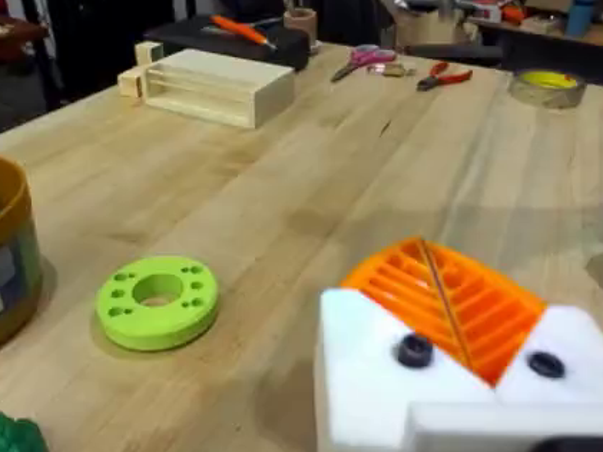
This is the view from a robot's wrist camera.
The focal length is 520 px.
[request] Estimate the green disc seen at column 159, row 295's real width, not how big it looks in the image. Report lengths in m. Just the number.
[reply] 0.086
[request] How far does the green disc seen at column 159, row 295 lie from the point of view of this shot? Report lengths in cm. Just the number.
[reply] 40.6
